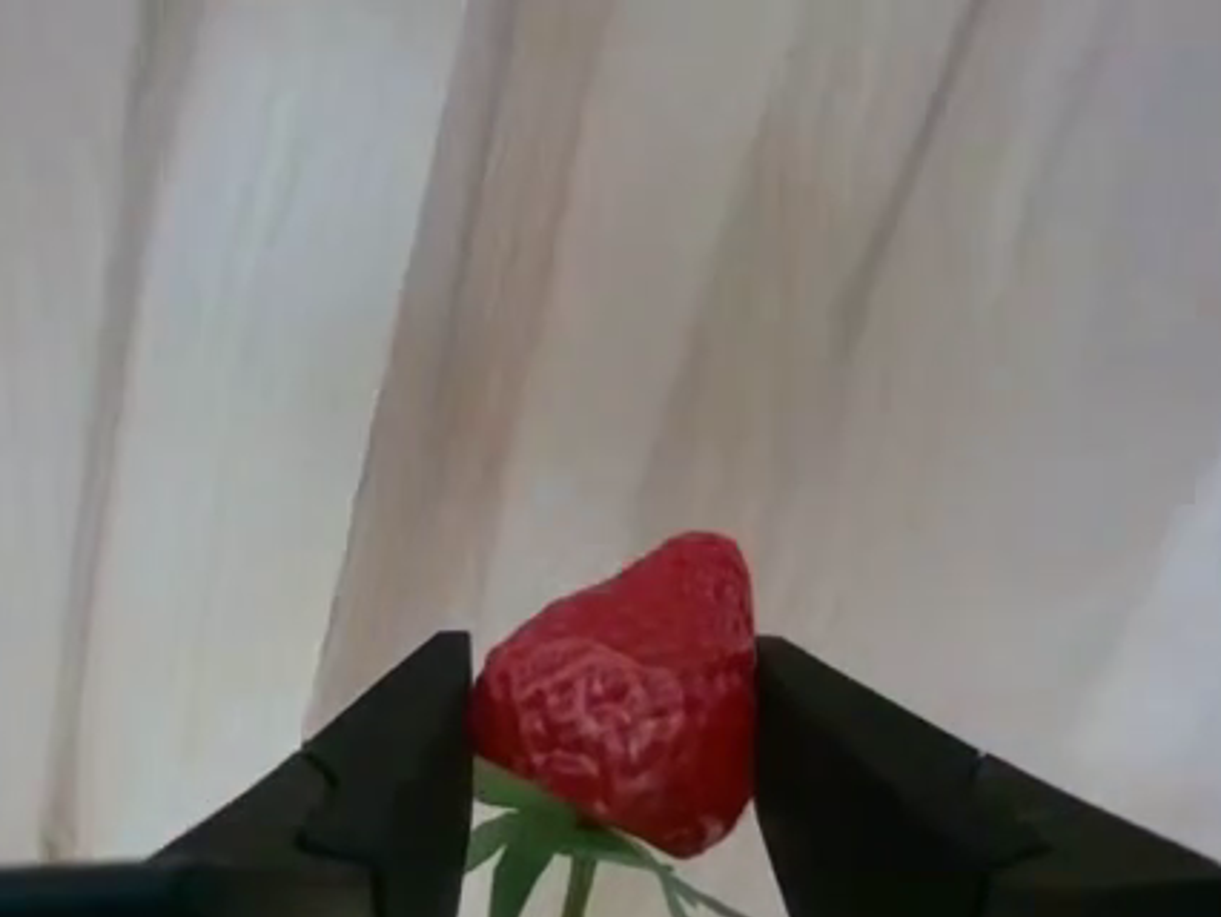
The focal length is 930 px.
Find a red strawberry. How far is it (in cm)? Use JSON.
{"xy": [609, 714], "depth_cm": 8.9}
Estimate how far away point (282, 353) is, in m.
0.154
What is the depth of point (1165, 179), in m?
0.143
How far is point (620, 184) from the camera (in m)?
0.144
